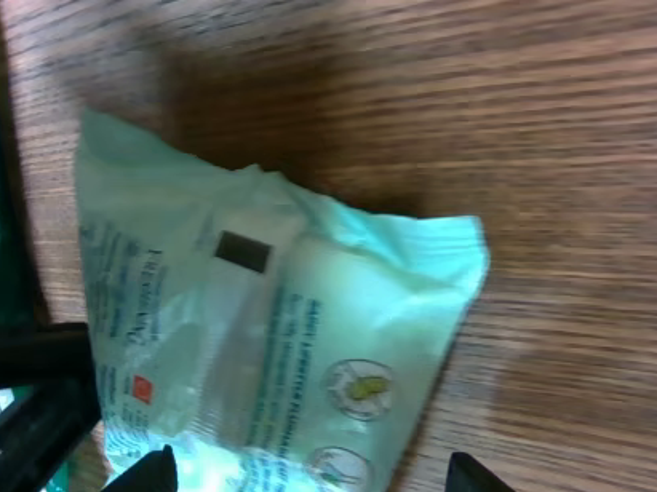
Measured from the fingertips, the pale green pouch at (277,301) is 33 mm away.
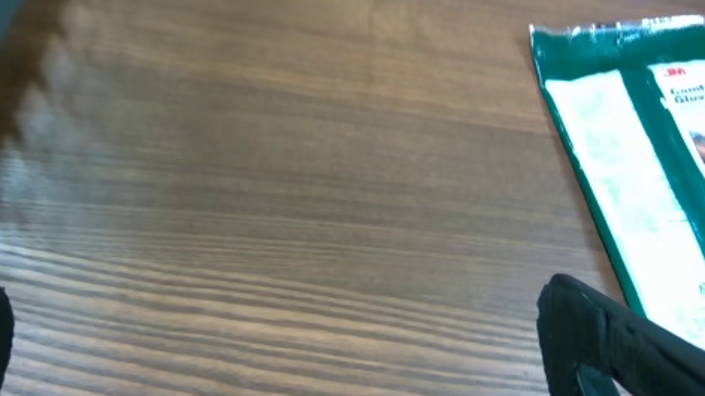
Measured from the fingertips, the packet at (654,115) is 340 mm away.
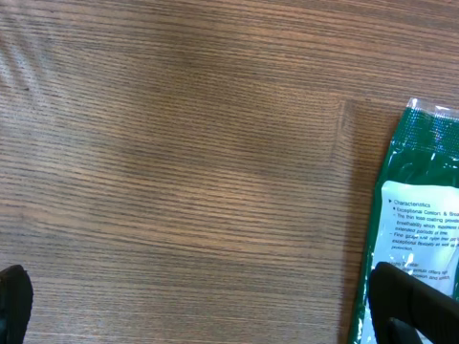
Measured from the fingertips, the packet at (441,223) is 168 mm away.
